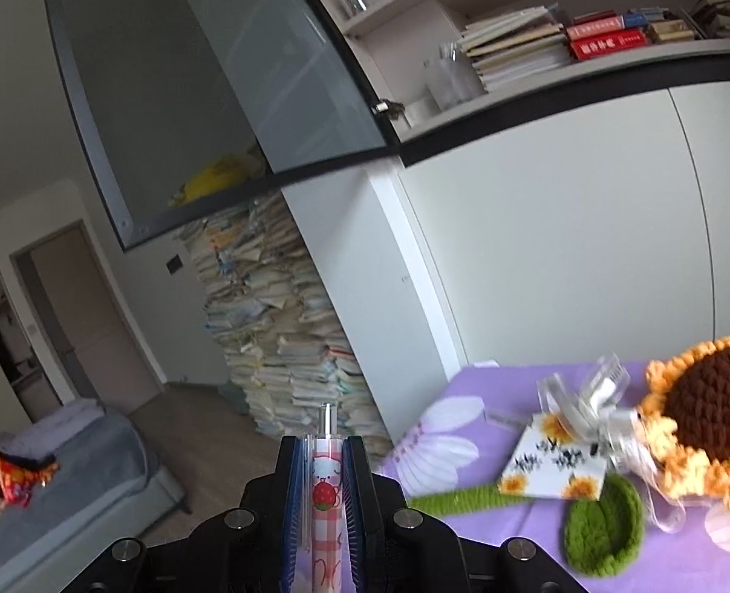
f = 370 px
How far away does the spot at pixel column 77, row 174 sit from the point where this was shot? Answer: Approx. 2879 millimetres.
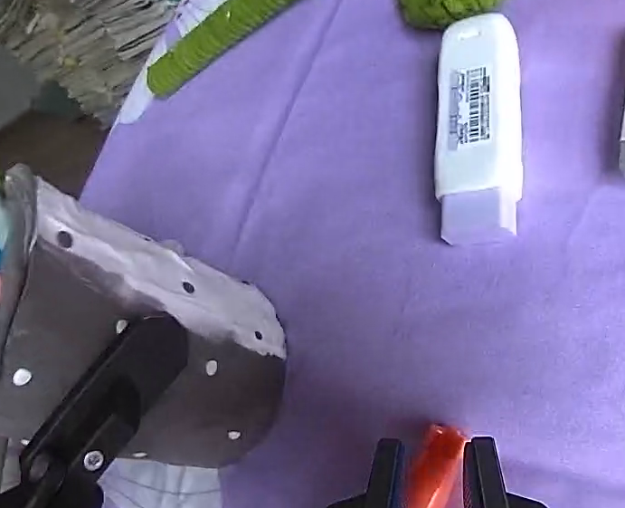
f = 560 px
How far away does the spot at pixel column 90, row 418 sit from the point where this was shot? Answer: Approx. 121 millimetres.
